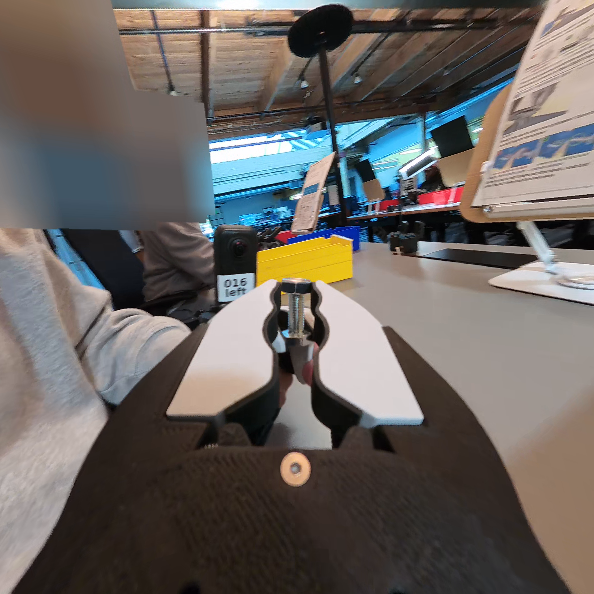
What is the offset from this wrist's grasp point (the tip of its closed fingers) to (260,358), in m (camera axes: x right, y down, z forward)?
(-0.012, 0.027, -0.064)

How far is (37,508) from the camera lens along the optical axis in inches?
7.47

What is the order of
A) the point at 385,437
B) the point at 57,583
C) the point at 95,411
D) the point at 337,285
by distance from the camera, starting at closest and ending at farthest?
the point at 57,583
the point at 385,437
the point at 95,411
the point at 337,285

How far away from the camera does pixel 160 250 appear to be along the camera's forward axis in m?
0.79

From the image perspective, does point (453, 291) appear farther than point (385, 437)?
Yes

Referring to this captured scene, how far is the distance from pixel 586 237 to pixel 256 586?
2419 mm

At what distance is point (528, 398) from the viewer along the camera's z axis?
0.749 ft

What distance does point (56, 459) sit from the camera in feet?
0.73

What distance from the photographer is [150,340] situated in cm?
32.6

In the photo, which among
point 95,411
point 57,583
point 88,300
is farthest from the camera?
point 88,300

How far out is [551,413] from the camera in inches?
8.32

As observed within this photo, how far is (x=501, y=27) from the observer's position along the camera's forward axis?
157.80 inches

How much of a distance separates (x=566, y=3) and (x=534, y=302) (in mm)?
451

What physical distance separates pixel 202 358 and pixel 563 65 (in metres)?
0.61

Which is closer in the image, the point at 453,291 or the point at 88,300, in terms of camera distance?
the point at 88,300

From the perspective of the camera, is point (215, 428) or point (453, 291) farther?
point (453, 291)

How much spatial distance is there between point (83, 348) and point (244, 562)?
0.40 metres

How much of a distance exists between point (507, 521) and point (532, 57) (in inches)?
25.34

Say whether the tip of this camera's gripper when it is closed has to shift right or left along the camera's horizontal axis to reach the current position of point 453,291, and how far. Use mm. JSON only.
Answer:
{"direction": "right", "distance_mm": 302}

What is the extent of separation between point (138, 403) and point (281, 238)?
1.48 meters

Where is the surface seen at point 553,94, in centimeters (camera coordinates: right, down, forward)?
(37.0, -29.3, 36.1)

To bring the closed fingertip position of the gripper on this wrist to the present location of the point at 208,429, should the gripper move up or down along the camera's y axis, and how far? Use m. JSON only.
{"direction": "down", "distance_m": 0.040}

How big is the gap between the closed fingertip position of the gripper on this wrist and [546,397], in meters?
0.26

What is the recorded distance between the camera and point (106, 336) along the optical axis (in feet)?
1.11

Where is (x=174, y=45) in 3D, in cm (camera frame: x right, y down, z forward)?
(-169.6, -349.4, 345.5)

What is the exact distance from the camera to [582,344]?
0.915 ft

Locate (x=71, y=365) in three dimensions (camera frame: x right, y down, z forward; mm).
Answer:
(-257, 78, 284)
